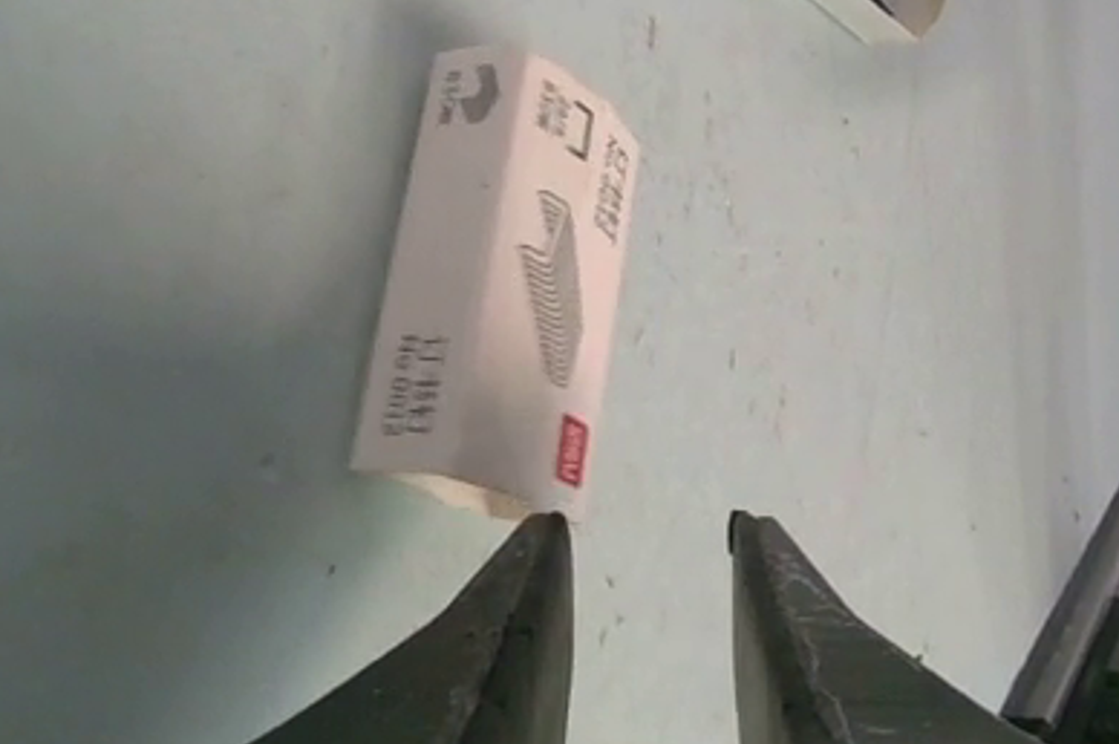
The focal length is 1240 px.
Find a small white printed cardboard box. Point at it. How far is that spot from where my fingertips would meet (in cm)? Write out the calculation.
Where the fingertips would meet: pixel (647, 541), depth ≈ 14.9 cm
Small white printed cardboard box: pixel (480, 425), depth ≈ 14.4 cm
Ahead = object depth - fingertip depth = 14.4 - 14.9 = -0.5 cm
Right of the fingertips ≈ -1.9 cm
Down from the fingertips ≈ -1.4 cm
Straight-line distance = sqrt(ahead^2 + right^2 + down^2) = sqrt((-0.5)^2 + (-1.9)^2 + (-1.4)^2) = 2.4 cm
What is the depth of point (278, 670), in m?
0.14
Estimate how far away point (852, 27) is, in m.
0.29
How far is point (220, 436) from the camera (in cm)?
12.9
